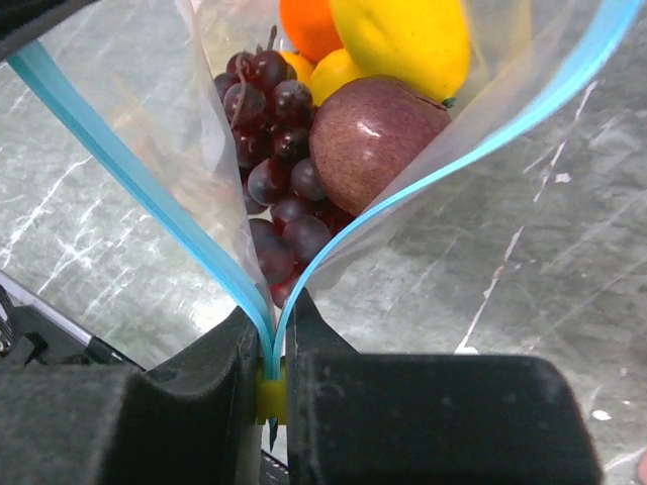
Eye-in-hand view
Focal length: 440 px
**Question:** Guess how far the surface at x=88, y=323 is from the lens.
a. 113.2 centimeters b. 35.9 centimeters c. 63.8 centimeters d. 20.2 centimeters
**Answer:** b

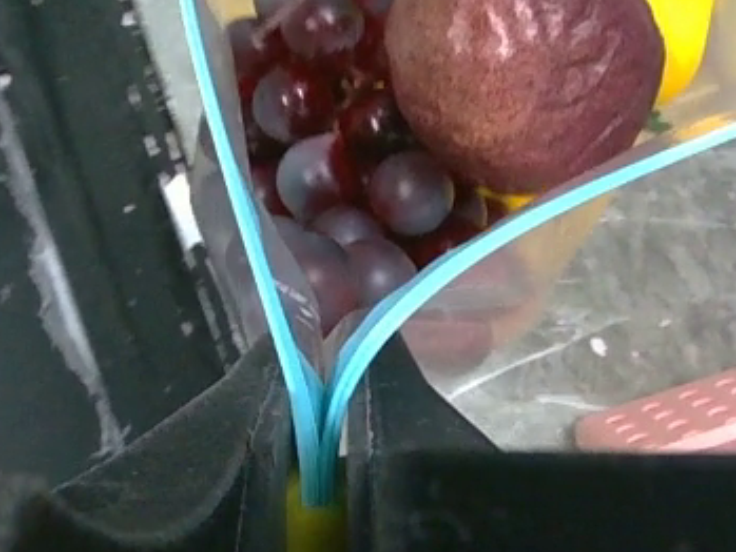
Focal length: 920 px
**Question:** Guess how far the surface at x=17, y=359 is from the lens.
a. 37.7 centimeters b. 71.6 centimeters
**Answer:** a

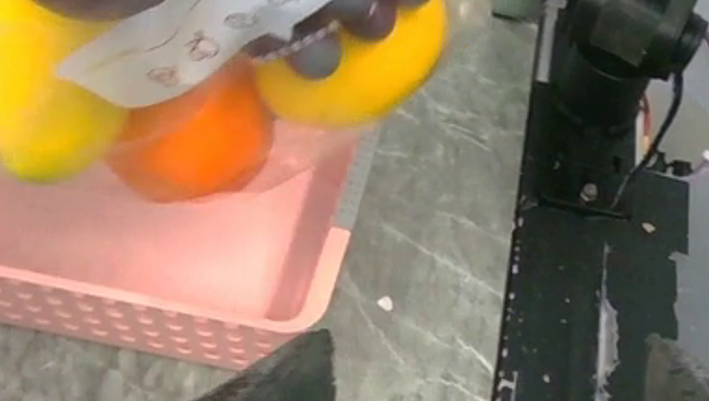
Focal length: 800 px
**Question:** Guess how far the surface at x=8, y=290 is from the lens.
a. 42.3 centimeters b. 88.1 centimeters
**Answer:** a

